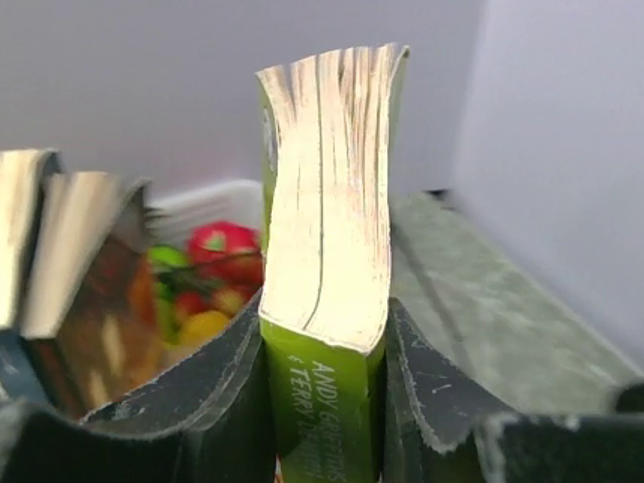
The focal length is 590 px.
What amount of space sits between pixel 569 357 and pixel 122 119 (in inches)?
23.68

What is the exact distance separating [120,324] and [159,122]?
0.373 meters

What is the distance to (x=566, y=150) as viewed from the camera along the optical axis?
0.742 m

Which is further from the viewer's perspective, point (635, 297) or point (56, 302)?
point (635, 297)

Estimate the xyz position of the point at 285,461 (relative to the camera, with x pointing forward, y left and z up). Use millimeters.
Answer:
(128, 8, -47)

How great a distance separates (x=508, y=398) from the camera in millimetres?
670

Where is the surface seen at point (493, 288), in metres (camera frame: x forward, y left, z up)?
(0.804, -0.239, -0.066)

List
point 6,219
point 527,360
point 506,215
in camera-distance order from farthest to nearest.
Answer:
point 506,215 → point 527,360 → point 6,219

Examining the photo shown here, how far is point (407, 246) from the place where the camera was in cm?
86.7

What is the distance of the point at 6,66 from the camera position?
22.48 inches

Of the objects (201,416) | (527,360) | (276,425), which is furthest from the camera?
(527,360)

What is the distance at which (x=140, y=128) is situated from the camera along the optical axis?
0.677 metres

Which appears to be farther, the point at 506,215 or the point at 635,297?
the point at 506,215

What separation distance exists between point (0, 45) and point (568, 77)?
2.031ft

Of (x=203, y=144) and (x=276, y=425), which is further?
(x=203, y=144)

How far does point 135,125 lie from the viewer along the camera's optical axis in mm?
672

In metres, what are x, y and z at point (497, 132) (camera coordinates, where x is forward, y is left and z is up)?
(0.844, -0.258, 0.160)

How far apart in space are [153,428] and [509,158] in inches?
32.91

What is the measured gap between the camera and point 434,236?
34.90 inches

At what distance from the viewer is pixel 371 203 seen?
0.421 ft

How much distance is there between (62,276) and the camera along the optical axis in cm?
29.9

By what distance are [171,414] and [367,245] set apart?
59mm

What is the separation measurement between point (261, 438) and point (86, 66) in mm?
590
